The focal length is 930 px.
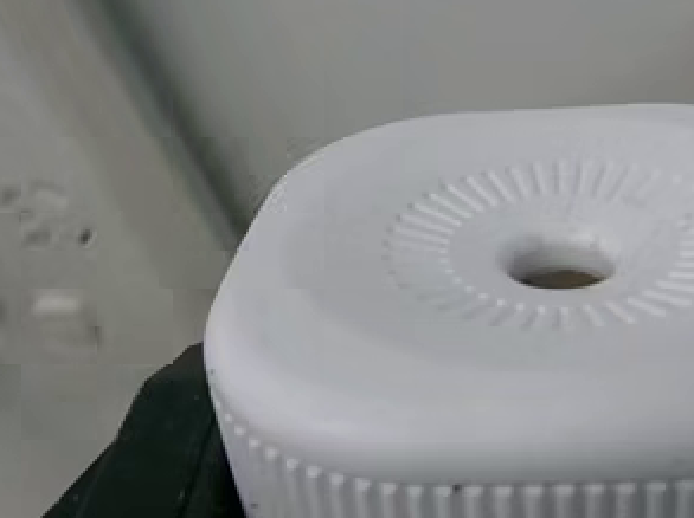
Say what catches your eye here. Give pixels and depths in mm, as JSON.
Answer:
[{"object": "mosquito repellent heater", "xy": [572, 393], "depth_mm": 56}]

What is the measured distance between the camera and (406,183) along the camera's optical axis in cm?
8.7

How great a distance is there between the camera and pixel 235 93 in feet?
0.71

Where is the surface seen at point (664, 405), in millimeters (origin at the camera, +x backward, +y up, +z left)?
(-55, -9, -19)

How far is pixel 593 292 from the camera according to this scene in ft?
0.22

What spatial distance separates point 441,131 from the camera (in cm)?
9.4

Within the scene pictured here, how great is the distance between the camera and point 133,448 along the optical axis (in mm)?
73

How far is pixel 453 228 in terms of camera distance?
0.08 m

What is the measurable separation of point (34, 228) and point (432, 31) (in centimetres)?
10.4

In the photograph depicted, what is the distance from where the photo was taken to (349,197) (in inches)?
3.36

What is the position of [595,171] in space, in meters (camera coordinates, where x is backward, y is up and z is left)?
(-0.085, 0.008, -0.023)

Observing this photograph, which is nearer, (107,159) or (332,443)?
(332,443)

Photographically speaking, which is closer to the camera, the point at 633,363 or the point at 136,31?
the point at 633,363

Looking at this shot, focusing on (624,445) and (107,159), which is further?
(107,159)

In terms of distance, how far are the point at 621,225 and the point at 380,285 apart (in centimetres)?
2.2

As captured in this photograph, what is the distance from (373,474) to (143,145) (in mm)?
165

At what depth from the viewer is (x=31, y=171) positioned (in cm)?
21.9
